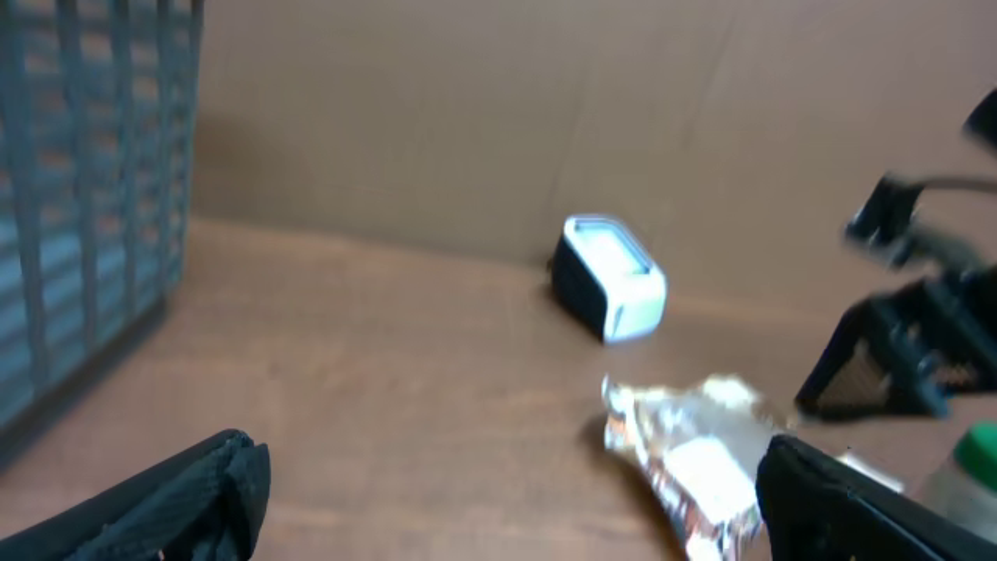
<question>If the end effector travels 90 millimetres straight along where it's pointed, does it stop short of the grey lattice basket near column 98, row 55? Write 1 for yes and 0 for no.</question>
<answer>1</answer>
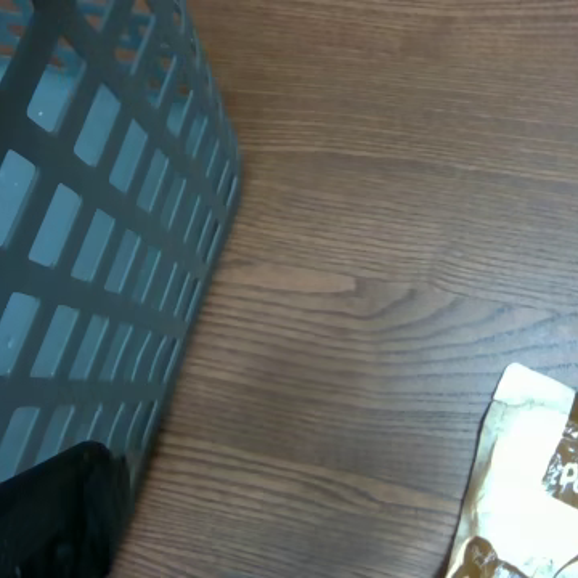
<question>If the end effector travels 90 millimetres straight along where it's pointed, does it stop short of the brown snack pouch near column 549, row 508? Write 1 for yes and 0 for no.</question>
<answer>1</answer>
